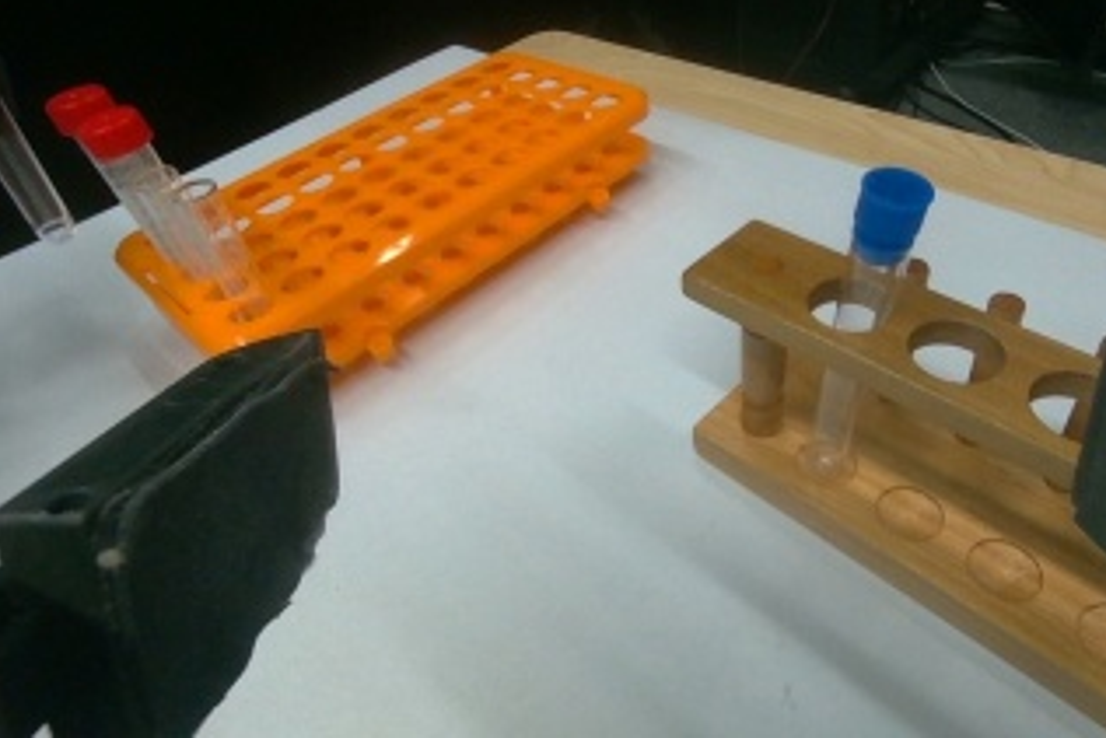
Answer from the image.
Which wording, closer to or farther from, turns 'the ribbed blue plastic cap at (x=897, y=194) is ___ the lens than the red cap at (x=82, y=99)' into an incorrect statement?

Farther from

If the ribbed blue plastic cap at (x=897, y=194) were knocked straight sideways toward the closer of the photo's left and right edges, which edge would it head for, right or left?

Right

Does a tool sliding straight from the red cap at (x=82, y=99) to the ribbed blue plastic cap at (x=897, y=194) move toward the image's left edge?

No

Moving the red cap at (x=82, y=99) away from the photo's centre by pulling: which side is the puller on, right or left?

Left

